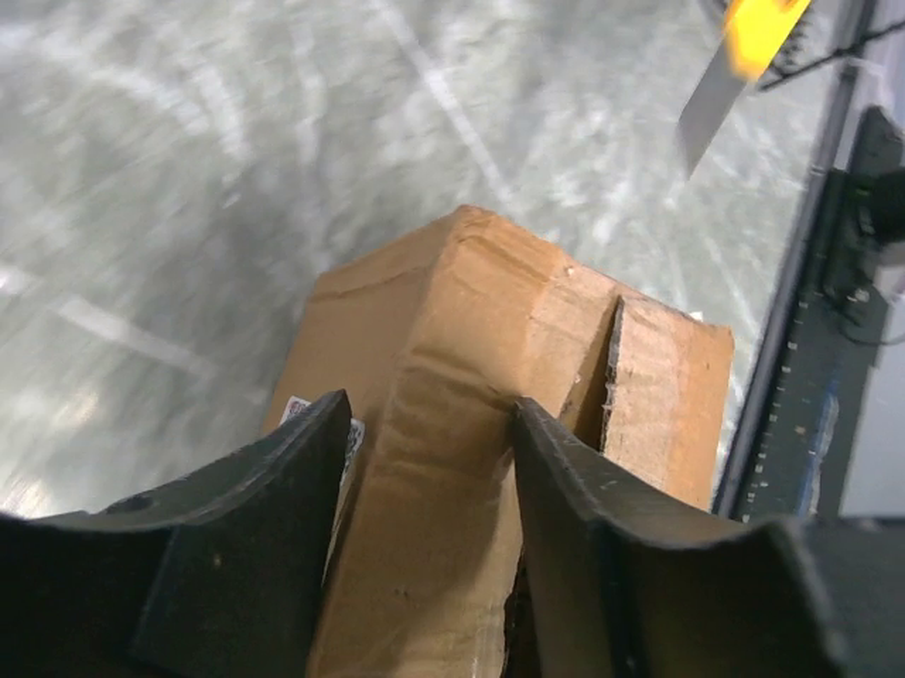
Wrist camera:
Do you need to move left to be aligned with the yellow utility knife? Answer yes or no.
No.
sideways move needed to align with the box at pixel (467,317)? Measure in millimetres.
10 right
